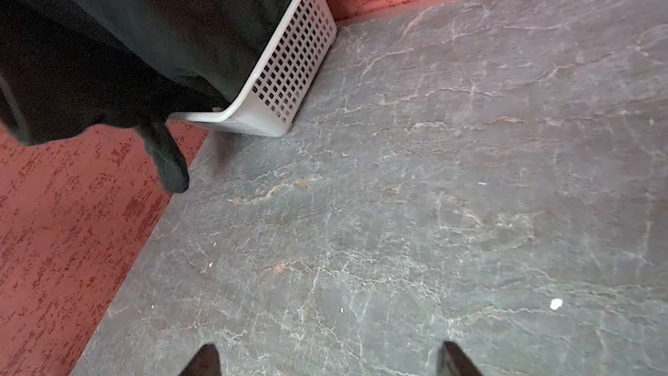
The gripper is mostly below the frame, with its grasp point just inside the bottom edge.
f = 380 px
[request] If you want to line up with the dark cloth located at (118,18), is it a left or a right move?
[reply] Left, that's it.
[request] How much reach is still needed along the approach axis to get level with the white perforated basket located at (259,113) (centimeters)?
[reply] About 39.9 cm.
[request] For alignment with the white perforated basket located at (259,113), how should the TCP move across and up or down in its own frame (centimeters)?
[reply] Go 7.5 cm to the left and 9.0 cm down.
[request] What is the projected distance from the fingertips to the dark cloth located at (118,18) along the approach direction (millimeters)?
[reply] Approx. 368 mm.
